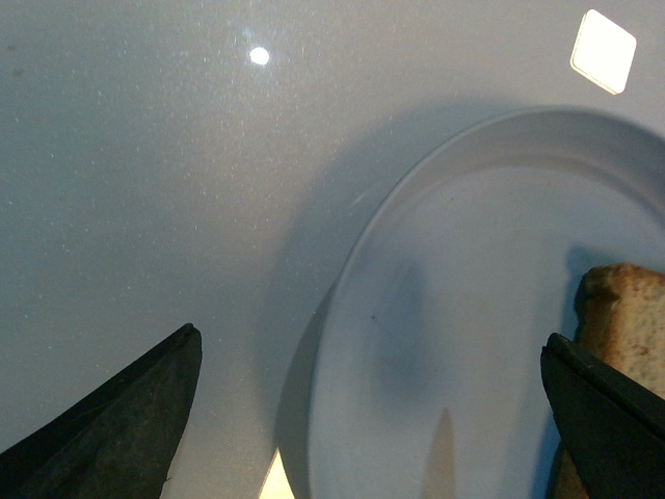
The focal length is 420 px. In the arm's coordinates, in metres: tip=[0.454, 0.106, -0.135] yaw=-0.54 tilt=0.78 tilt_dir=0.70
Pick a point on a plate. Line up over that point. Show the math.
Plate: pixel (468, 265)
Going straight down, the gripper lands at: (318, 341)
Offset right in the picture ~ 0.054 m
Offset up in the picture ~ 0.029 m
Picture right, in the arm's axes = (cos(yaw), sin(yaw)) = (cos(-0.54), sin(-0.54)) = (0.858, -0.514)
Picture up, in the arm's axes = (-sin(yaw), cos(yaw)) = (0.514, 0.858)
Move = offset right * picture right + offset up * picture up = 0.054 * (0.858, -0.514) + 0.029 * (0.514, 0.858) = (0.061, -0.003) m
New position = tip + move = (0.454, 0.106) + (0.061, -0.003) = (0.515, 0.103) m
Length of the move = sqrt(0.061**2 + (-0.003)**2) = 0.061 m
Already lined up (within 0.02 m)? 0.061 >= 0.02, so no
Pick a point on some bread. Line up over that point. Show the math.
Bread: pixel (619, 301)
Going straight down, the gripper lands at: (318, 341)
Offset right in the picture ~ 0.103 m
Offset up in the picture ~ 0.016 m
Picture right, in the arm's axes = (cos(yaw), sin(yaw)) = (cos(-0.54), sin(-0.54)) = (0.858, -0.514)
Picture up, in the arm's axes = (-sin(yaw), cos(yaw)) = (0.514, 0.858)
Move = offset right * picture right + offset up * picture up = 0.103 * (0.858, -0.514) + 0.016 * (0.514, 0.858) = (0.097, -0.039) m
New position = tip + move = (0.454, 0.106) + (0.097, -0.039) = (0.551, 0.067) m
Length of the move = sqrt(0.097**2 + (-0.039)**2) = 0.105 m
Already lined up (within 0.02 m)? 0.105 >= 0.02, so no
